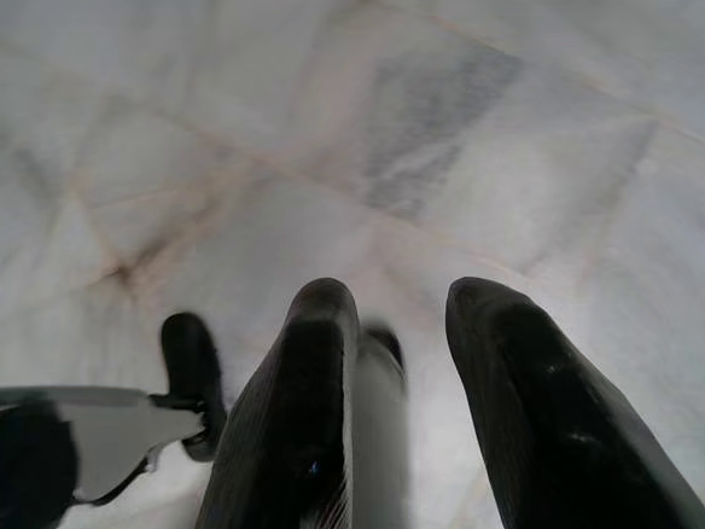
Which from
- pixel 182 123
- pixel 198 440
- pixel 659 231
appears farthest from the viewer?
pixel 182 123

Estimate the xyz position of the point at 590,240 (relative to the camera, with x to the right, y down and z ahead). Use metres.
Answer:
(0.303, -0.030, 0.619)

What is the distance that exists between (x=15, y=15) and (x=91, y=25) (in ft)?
0.54

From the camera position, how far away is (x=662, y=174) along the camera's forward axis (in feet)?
2.01

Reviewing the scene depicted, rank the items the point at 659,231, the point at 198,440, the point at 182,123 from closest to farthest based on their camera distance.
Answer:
the point at 198,440
the point at 659,231
the point at 182,123

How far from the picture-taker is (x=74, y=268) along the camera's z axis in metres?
0.69

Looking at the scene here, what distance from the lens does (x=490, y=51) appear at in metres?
0.63

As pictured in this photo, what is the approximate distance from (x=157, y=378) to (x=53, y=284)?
0.20 meters

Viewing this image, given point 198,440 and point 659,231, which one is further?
point 659,231

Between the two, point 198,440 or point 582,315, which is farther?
point 582,315

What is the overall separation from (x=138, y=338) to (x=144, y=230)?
0.496 feet

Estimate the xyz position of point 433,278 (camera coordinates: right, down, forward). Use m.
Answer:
(0.106, 0.018, 0.635)

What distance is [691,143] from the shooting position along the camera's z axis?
0.61 metres

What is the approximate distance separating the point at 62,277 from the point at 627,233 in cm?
76.6

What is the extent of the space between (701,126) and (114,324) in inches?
32.09

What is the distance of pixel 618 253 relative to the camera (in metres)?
0.62

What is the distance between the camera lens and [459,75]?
0.63 metres

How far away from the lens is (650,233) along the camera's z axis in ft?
2.01

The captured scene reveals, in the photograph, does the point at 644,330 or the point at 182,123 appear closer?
the point at 644,330

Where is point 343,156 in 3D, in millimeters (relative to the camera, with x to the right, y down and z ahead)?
(-12, -143, 648)

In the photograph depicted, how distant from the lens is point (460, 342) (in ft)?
0.31

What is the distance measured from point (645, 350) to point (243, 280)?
0.53 meters

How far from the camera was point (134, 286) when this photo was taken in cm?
67.6
